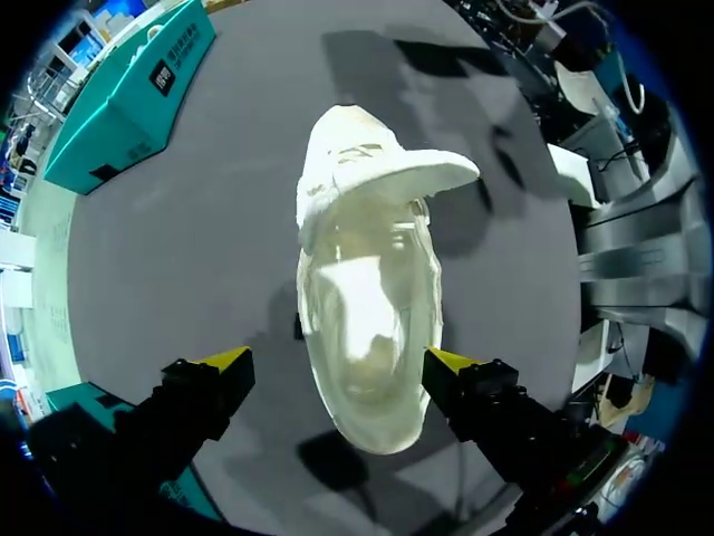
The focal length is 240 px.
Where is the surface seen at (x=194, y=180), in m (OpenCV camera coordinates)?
(-0.194, -0.109, 0.237)

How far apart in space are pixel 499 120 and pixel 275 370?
44.3cm

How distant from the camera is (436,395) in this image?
0.088 metres

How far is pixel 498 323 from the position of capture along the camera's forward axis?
0.223m

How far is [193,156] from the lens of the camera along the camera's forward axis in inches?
9.45

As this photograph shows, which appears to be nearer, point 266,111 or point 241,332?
point 241,332

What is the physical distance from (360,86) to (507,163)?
22.1 cm

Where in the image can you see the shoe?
[368,303]

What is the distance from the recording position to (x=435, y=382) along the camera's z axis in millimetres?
89

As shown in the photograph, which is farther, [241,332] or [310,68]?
[310,68]

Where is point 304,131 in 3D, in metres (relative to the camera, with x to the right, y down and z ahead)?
(-0.053, -0.160, 0.242)

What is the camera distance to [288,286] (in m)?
0.227

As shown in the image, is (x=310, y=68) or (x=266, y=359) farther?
(x=310, y=68)

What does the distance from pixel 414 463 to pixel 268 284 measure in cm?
27.8

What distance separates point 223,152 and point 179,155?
83 millimetres

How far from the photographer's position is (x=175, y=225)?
0.760ft

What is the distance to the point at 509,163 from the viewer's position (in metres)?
0.240

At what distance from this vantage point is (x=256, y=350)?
22.0 cm
